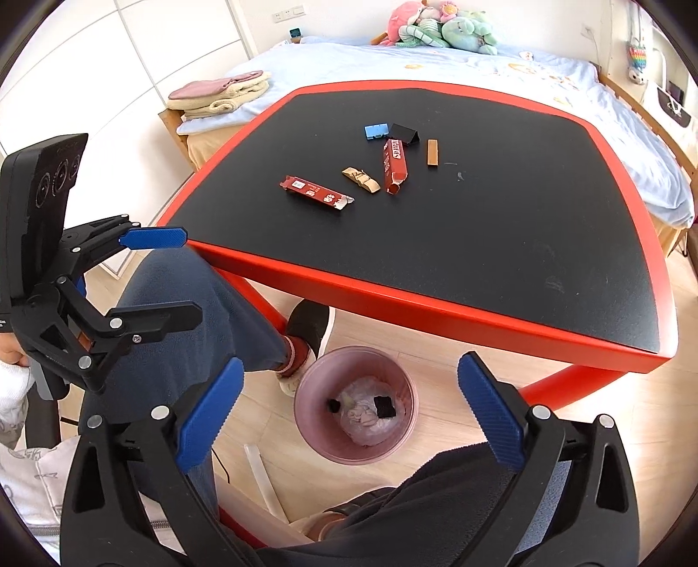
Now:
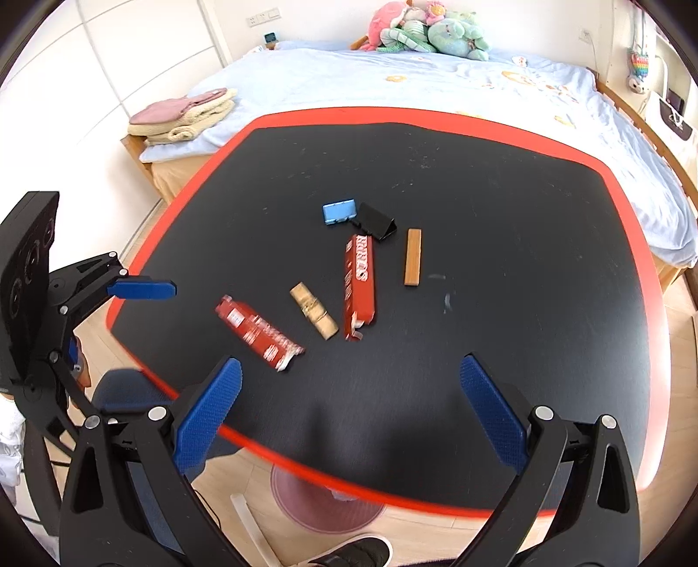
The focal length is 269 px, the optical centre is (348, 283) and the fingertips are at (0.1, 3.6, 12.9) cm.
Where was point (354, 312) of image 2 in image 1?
[393, 173]
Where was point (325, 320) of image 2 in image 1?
[370, 181]
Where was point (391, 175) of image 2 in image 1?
[413, 115]
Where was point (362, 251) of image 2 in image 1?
[395, 145]
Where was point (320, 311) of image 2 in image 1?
[367, 177]
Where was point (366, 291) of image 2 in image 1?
[400, 163]
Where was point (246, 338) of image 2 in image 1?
[307, 193]
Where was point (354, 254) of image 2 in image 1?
[390, 147]
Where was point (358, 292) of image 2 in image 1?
[394, 163]
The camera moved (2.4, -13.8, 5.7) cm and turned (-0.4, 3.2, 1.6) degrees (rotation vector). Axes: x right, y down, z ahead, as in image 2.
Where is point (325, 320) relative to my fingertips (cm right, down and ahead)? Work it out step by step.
Same point in image 1: (370, 181)
Lens distortion: small
Without the rotation = (370, 181) rotated by (0.4, -3.2, -1.6) degrees = (352, 179)
Shift in y = 179 − 320 = -141 px
Pixels from centre = 179 − 283 = -104 px
Depth = (focal length × move down − pixels from centre × move ahead) / shift = (269 × (-13.8) − (-104) × 5.7) / (-141) = (-3712.2 − (-592.8)) / (-141) = -3119.4 / (-141) = 22.1 cm
Right of the camera = (x − centre x) × depth / focal length = (325 − 348) × 22.1 / 269 = -1.9 cm
Down from the camera = (y − centre y) × depth / focal length = (320 − 283) × 22.1 / 269 = 3.0 cm
From the fingertips = (right, down, depth) − fingertips = (-1.9, 3.0, 22.1) − (0.1, 3.6, 12.9) = (-2.0, -0.6, 9.2) cm
Between the fingers? no
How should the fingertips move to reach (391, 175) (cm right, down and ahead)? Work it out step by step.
Same point in image 1: (413, 115)
Lens distortion: too large to triangulate
Depth by eye ≈ 30.0 cm
Right of the camera ≈ 5.1 cm
Down from the camera ≈ -12.9 cm
From the fingertips = (right, down, depth) − fingertips = (5.1, -12.9, 30.0) − (0.1, 3.6, 12.9) = (5.0, -16.5, 17.1) cm
Between the fingers? no
